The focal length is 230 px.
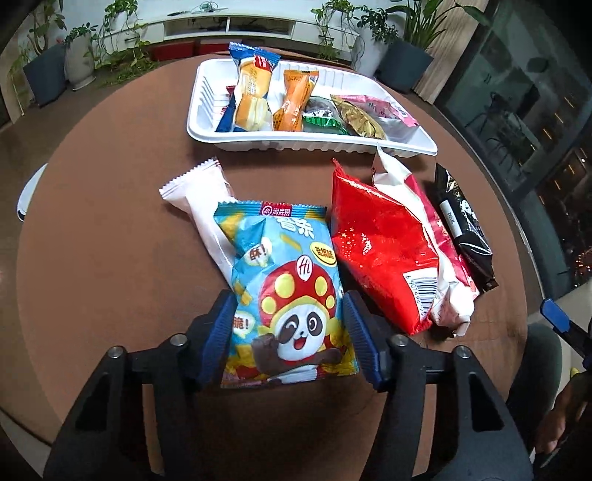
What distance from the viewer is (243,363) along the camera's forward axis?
0.102 m

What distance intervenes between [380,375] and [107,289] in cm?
16.0

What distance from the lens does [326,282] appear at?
120 millimetres

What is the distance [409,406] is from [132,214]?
19.3 centimetres

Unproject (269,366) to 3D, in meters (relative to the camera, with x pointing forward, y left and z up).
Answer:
(0.103, 0.010, -0.064)

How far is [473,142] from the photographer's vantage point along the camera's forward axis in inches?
73.96

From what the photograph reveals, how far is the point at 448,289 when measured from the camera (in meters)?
0.153

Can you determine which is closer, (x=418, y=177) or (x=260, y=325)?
(x=260, y=325)

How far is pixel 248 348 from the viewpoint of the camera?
102mm

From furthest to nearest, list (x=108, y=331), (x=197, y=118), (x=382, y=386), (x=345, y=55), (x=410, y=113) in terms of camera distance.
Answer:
(x=345, y=55), (x=410, y=113), (x=197, y=118), (x=108, y=331), (x=382, y=386)

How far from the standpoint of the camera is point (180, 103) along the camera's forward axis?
225mm

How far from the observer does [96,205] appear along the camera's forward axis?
5.47 inches

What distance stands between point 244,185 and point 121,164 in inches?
4.85

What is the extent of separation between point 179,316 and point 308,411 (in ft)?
0.325

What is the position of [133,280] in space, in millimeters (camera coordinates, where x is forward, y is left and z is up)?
(123, 102, -27)

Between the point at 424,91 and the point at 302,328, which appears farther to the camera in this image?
the point at 424,91

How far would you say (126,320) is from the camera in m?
0.109
